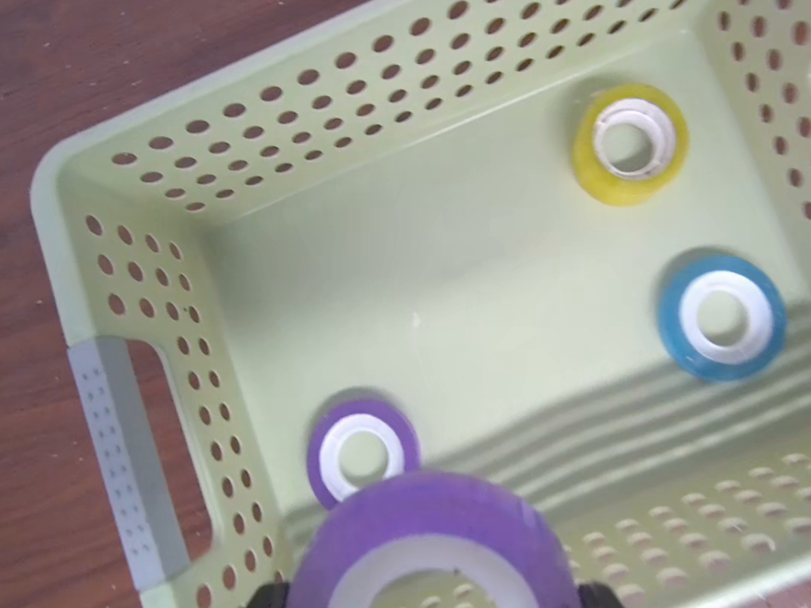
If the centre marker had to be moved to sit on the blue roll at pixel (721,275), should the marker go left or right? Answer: Right.
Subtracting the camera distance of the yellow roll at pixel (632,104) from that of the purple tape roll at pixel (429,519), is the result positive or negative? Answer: Negative.
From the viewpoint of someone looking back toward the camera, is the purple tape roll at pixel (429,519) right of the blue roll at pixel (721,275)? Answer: Yes.
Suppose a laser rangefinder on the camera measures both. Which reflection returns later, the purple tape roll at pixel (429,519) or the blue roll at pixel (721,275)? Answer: The blue roll.
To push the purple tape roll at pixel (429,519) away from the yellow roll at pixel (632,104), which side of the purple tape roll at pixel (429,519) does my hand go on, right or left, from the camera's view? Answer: Right.
